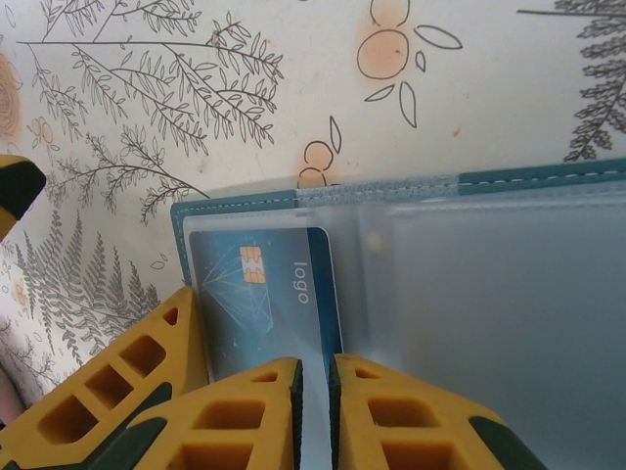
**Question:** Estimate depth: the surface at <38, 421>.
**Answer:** Approx. 3.7 in

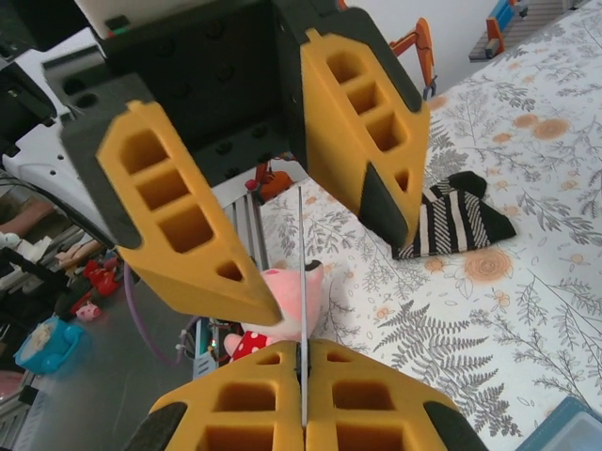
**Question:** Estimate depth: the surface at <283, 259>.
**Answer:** Approx. 22.8 in

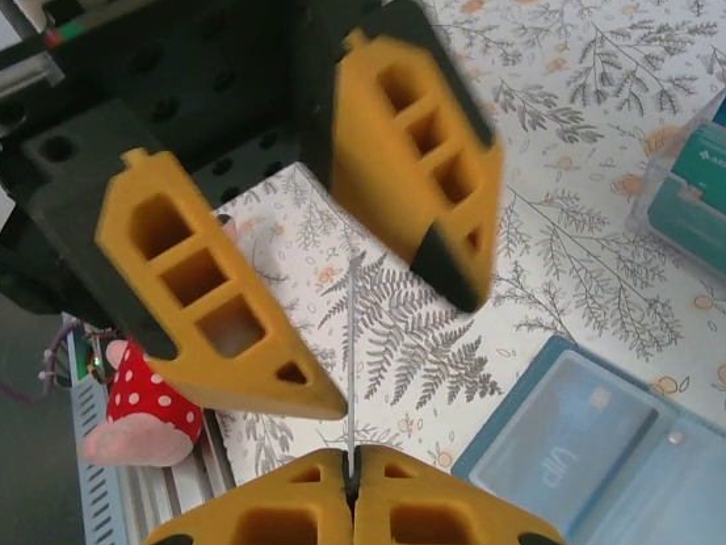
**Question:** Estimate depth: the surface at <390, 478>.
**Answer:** Approx. 3.1 in

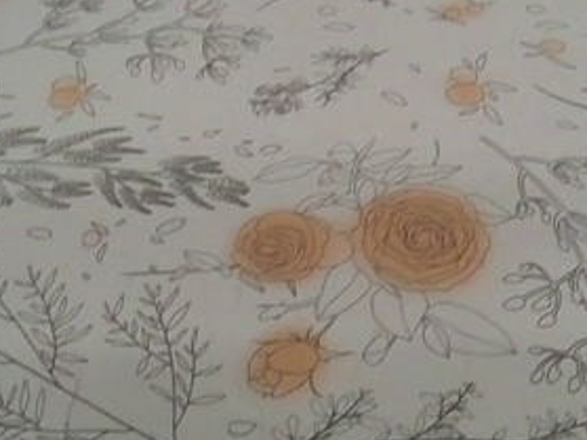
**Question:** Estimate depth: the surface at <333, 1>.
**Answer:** Approx. 12.7 in

